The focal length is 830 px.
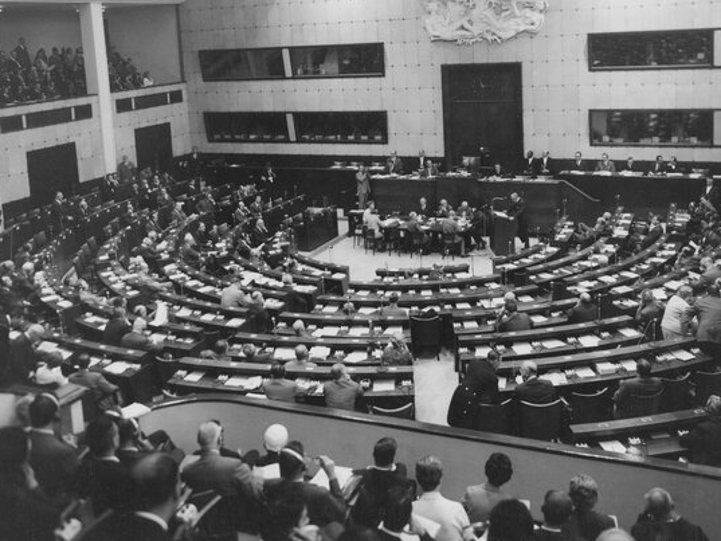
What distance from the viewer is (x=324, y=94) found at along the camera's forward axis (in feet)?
90.5

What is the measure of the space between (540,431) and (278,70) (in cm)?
2106

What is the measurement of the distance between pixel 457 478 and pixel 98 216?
54.0ft

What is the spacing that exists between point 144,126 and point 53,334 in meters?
16.7

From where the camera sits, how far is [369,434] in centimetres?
731

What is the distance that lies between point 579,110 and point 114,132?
14310mm

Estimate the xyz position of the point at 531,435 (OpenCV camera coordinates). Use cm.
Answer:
(196, 190, 953)

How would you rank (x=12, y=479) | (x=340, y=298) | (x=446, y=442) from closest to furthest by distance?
(x=12, y=479)
(x=446, y=442)
(x=340, y=298)

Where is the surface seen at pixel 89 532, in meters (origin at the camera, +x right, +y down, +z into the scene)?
(-1.27, 1.23, 3.97)

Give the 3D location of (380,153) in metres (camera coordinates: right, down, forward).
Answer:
(0.66, -3.82, 27.23)

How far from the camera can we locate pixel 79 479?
4.25 m

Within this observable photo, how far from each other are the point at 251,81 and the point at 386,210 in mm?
7554

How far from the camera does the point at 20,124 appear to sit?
76.1 ft

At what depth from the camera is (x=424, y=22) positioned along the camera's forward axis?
25393mm

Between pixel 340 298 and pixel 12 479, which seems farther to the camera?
pixel 340 298

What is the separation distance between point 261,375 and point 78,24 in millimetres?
21601

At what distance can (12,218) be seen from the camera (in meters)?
22.5

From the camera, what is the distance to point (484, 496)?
577cm

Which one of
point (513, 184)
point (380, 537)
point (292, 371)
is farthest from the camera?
point (513, 184)

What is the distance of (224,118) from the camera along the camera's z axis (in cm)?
2963

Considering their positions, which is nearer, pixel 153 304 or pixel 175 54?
pixel 153 304

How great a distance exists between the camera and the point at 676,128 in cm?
2307
